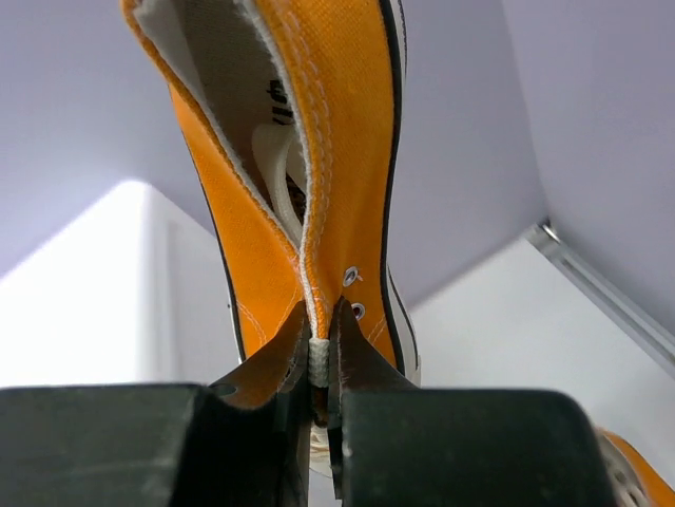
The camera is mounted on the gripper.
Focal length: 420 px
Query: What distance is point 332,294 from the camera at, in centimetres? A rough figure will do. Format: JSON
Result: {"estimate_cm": 13}
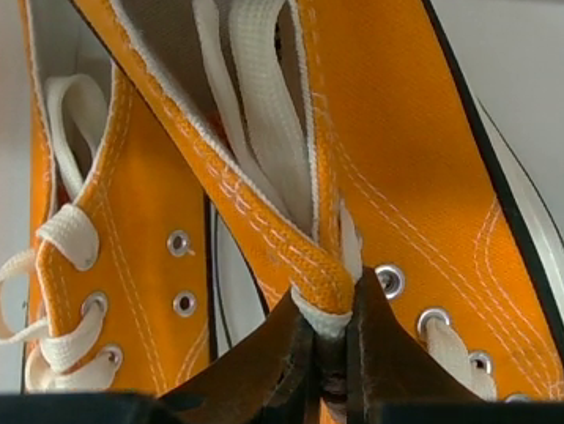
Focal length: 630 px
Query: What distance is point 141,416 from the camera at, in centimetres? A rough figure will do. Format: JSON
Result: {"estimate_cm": 4}
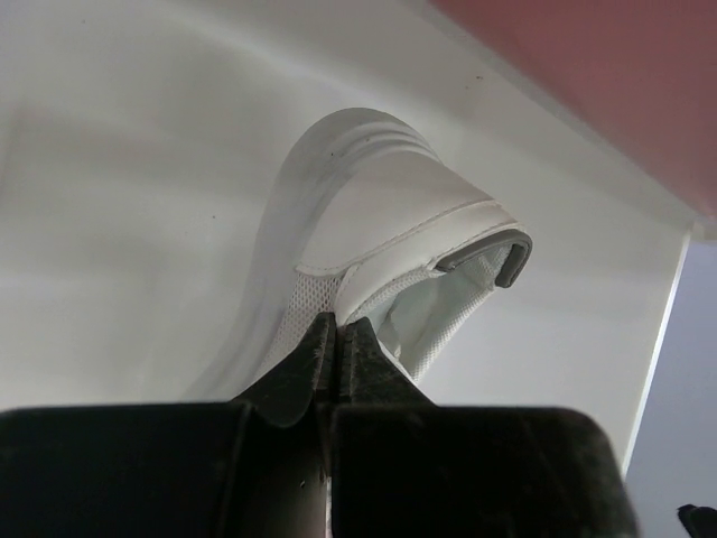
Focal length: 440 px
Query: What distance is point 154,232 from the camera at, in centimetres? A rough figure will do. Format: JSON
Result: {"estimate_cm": 22}
